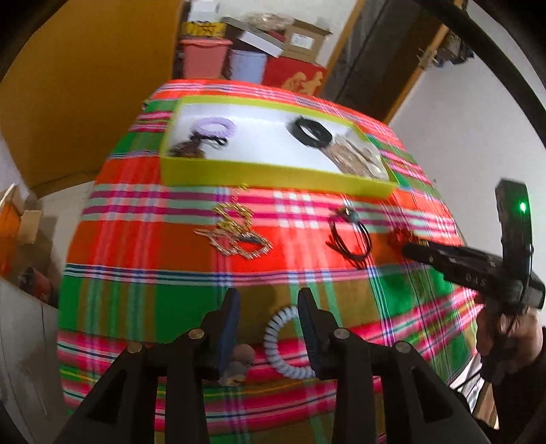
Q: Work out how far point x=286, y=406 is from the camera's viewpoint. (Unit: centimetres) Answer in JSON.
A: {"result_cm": 11.1}
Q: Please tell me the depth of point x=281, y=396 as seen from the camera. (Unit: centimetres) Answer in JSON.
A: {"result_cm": 11.4}
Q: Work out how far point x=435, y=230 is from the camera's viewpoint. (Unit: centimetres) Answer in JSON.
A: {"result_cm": 27.2}
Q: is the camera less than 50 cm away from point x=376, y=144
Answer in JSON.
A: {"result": true}
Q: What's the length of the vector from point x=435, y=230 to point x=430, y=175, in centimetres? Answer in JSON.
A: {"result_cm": 170.3}
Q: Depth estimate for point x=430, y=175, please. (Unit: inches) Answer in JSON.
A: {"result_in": 55.3}
